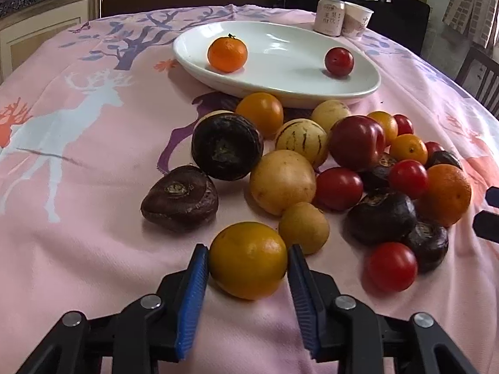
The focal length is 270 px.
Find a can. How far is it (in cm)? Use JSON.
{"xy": [329, 15], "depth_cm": 48.0}
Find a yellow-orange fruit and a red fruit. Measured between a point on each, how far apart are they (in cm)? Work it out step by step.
Yellow-orange fruit: pixel (248, 260), depth ≈ 11.0 cm
Red fruit: pixel (338, 62), depth ≈ 29.6 cm
Gap in the image plane ≈ 22.0 cm
Depth gap = 29.6 - 11.0 = 18.6 cm
Straight-line distance = √(gap in the image plane² + depth gap²) = √(22.0² + 18.6²) = 28.8 cm
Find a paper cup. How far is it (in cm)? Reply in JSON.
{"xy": [356, 20], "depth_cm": 48.7}
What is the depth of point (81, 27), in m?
0.481
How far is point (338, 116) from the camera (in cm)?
19.7
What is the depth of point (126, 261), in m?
0.127
